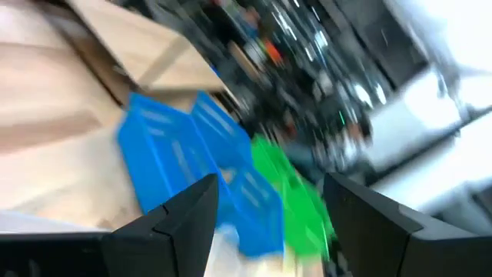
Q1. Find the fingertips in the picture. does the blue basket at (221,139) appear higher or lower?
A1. The blue basket at (221,139) is higher in the picture.

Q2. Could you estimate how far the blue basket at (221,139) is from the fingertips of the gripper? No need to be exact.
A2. Looks like 0.36 metres.

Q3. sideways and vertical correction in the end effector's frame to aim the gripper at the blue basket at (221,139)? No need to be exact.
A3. Move 0.06 metres to the left and 0.10 metres down.

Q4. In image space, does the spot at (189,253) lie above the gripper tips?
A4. No.

